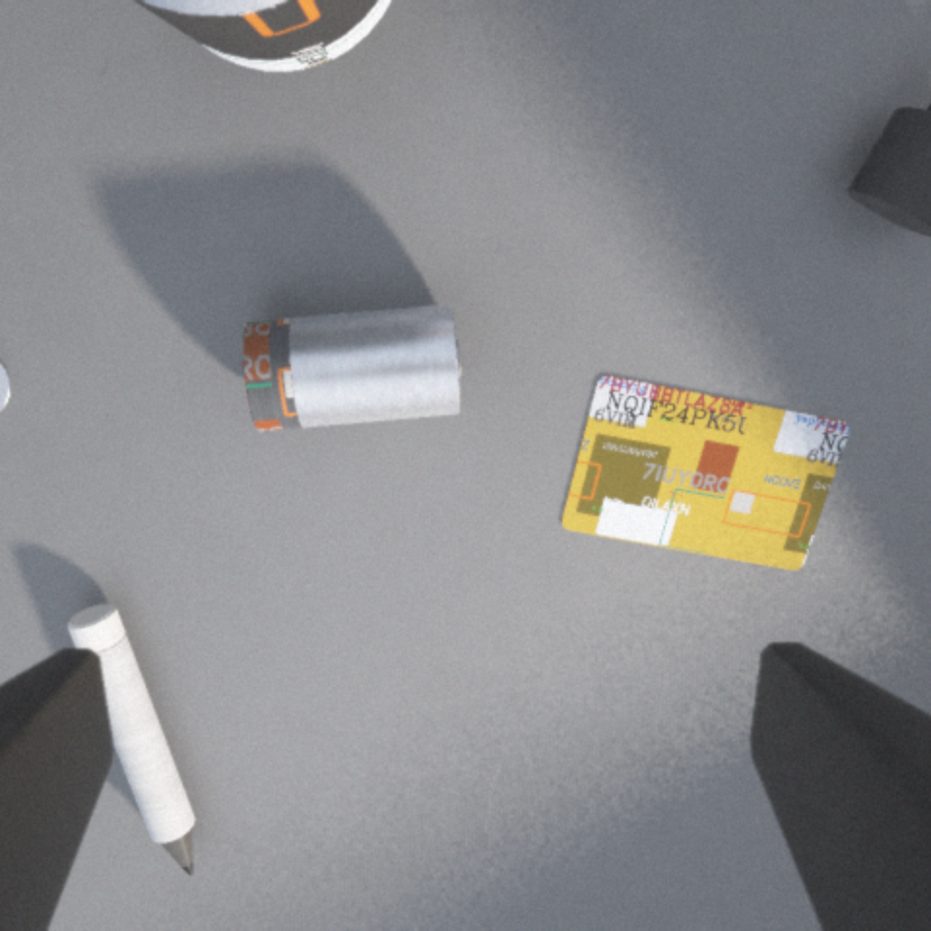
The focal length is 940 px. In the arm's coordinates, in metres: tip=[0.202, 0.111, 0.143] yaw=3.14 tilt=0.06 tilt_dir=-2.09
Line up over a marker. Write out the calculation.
Marker: at (138, 734)
Going straight down, the gripper lands at: (409, 381)
Offset right in the image ≈ -0.095 m
Offset up in the image ≈ -0.125 m
Image right, in the arm's axes = (cos(yaw), sin(yaw)) = (cos(3.14), sin(3.14)) = (-1.000, 0.002)
Image up, in the arm's axes = (-sin(yaw), cos(yaw)) = (-0.002, -1.000)
Move = offset right × image right + offset up × image up = -0.095 × (-1.000, 0.002) + (-0.125) × (-0.002, -1.000) = (0.095, 0.125) m
Goal = tip + move = (0.202, 0.111) + (0.095, 0.125) = (0.297, 0.236) m
Distance to move = √(0.095² + 0.125²) = 0.157 m
Lined up already (within 0.02 m)? 0.157 ≥ 0.02, so no
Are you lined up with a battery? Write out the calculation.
Battery: at (352, 367)
Going straight down, the gripper lands at: (409, 381)
Offset right in the image ≈ -0.016 m
Offset up in the image ≈ 0.004 m
Image right, in the arm's axes = (cos(yaw), sin(yaw)) = (cos(3.14), sin(3.14)) = (-1.000, 0.002)
Image up, in the arm's axes = (-sin(yaw), cos(yaw)) = (-0.002, -1.000)
Move = offset right × image right + offset up × image up = -0.016 × (-1.000, 0.002) + 0.004 × (-0.002, -1.000) = (0.016, -0.004) m
Goal = tip + move = (0.202, 0.111) + (0.016, -0.004) = (0.218, 0.107) m
Distance to move = √(0.016² + (-0.004)²) = 0.016 m
Lined up (within 0.02 m)? 0.016 < 0.02, so yes
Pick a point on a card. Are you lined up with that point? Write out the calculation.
Card: at (703, 474)
Going straight down, the gripper lands at: (409, 381)
Offset right in the image ≈ 0.097 m
Offset up in the image ≈ -0.041 m
Image right, in the arm's axes = (cos(yaw), sin(yaw)) = (cos(3.14), sin(3.14)) = (-1.000, 0.002)
Image up, in the arm's axes = (-sin(yaw), cos(yaw)) = (-0.002, -1.000)
Move = offset right × image right + offset up × image up = 0.097 × (-1.000, 0.002) + (-0.041) × (-0.002, -1.000) = (-0.097, 0.041) m
Goal = tip + move = (0.202, 0.111) + (-0.097, 0.041) = (0.105, 0.152) m
Distance to move = √((-0.097)² + 0.041²) = 0.105 m
Lined up (within 0.02 m)? 0.105 ≥ 0.02, so no
